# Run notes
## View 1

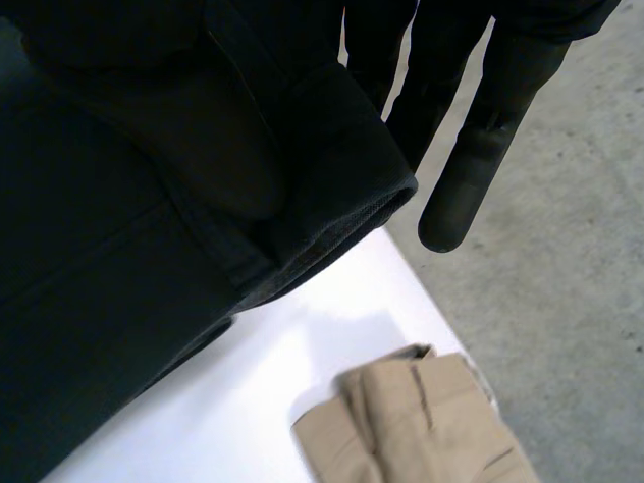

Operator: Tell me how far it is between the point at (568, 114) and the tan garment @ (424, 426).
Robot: approximately 45.2 cm
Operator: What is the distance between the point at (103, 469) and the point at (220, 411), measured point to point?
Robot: approximately 7.1 cm
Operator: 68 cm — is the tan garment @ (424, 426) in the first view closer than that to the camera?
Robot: yes
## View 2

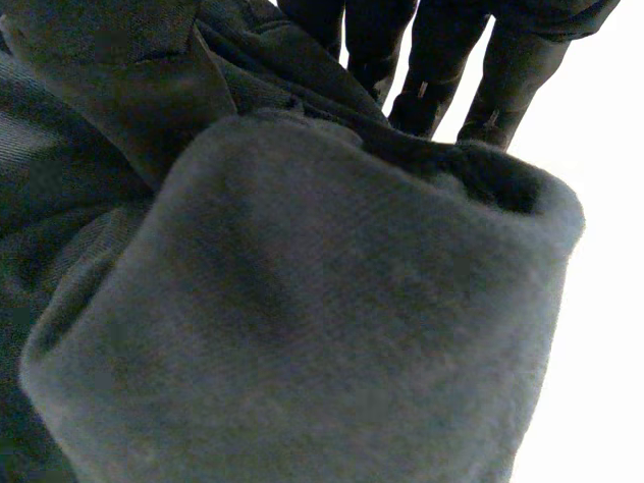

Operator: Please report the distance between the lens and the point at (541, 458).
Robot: approximately 50.9 cm
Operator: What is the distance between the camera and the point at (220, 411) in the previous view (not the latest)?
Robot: approximately 23.6 cm
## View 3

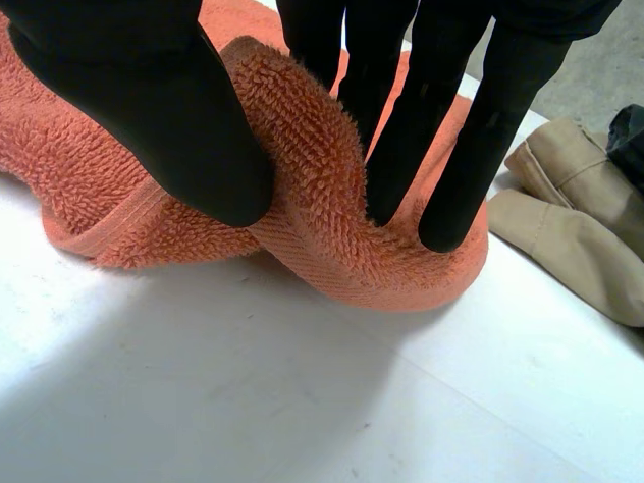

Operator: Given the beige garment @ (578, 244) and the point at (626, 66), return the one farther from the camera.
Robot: the point at (626, 66)
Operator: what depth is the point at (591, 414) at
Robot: approximately 16.3 cm
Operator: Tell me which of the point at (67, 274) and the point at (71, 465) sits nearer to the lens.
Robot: the point at (71, 465)
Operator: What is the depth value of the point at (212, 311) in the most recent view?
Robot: approximately 13.0 cm
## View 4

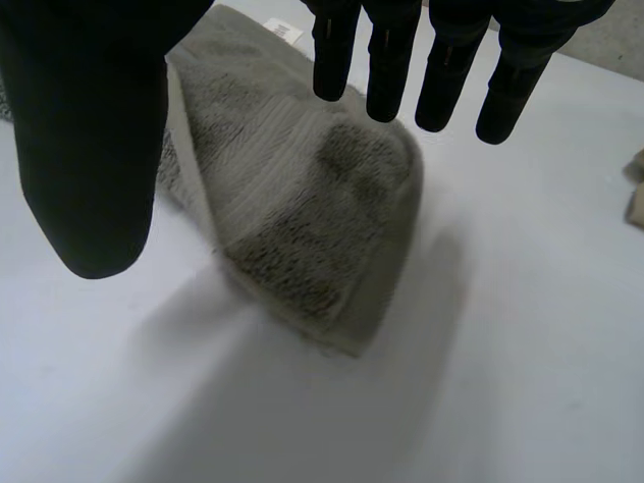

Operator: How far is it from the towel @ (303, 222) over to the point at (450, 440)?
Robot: approximately 10.7 cm
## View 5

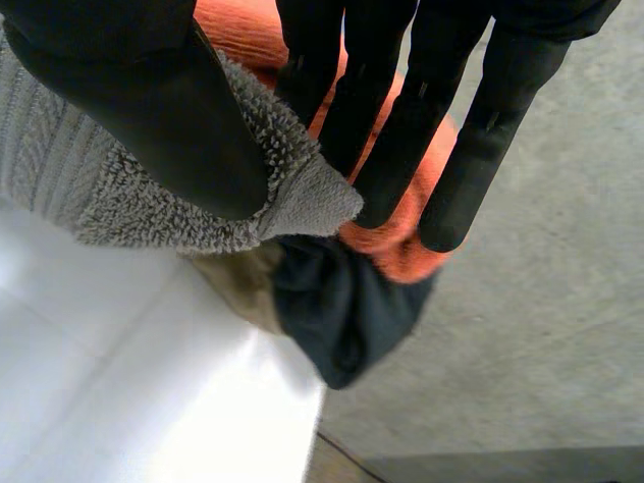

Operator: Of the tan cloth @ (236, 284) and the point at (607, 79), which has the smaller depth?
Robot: the tan cloth @ (236, 284)
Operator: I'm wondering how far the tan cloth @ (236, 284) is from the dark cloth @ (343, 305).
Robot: approximately 7.6 cm
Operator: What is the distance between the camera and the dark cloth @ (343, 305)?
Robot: approximately 20.0 cm
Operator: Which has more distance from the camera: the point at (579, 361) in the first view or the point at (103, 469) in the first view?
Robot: the point at (579, 361) in the first view
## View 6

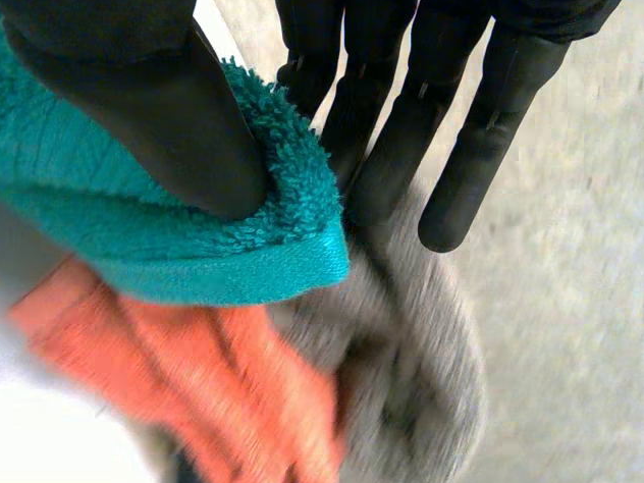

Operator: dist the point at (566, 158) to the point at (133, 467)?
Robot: approximately 60.5 cm
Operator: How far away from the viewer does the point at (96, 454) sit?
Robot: approximately 20.8 cm
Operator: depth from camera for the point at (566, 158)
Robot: approximately 55.5 cm
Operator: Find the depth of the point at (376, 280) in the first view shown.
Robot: approximately 51.2 cm
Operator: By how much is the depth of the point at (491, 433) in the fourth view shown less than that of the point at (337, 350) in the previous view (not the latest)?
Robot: 7.3 cm
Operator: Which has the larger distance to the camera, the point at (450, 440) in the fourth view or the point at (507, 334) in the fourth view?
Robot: the point at (507, 334) in the fourth view
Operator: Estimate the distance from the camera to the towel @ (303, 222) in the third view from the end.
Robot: approximately 18.9 cm
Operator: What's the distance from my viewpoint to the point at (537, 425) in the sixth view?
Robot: approximately 75.5 cm
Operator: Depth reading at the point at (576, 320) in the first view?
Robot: approximately 57.2 cm
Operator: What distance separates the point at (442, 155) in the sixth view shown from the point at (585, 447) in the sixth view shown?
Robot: approximately 62.8 cm
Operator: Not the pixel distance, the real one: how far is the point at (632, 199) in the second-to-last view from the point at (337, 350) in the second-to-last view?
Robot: approximately 64.2 cm
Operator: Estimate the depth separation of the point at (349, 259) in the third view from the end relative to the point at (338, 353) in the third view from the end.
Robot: approximately 3.2 cm
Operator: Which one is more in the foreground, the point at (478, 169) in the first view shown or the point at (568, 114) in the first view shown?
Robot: the point at (478, 169) in the first view shown
